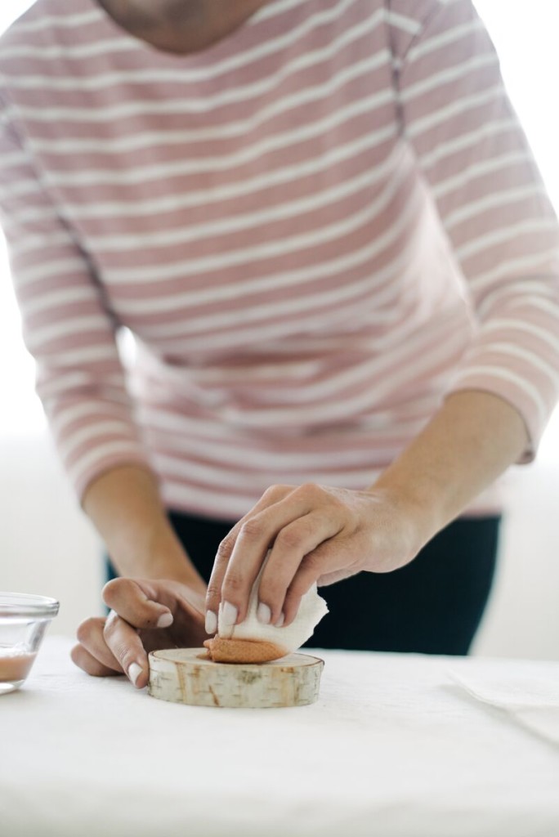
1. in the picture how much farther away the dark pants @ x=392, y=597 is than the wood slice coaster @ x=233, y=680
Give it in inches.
14.0 inches
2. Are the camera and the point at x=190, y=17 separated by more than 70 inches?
No
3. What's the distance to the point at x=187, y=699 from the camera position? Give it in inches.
32.3 inches
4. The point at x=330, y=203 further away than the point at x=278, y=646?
Yes
